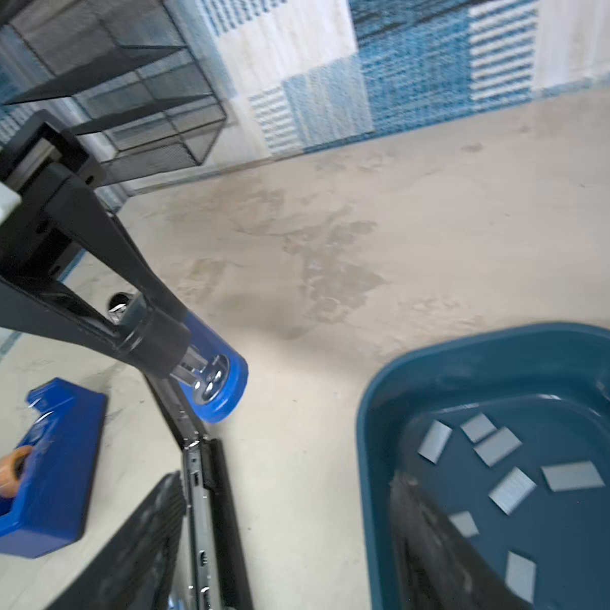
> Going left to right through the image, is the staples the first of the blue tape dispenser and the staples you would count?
No.
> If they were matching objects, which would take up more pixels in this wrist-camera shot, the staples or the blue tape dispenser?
The staples.
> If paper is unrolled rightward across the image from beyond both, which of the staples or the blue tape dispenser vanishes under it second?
The staples.
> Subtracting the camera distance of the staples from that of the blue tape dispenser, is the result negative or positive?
Positive.
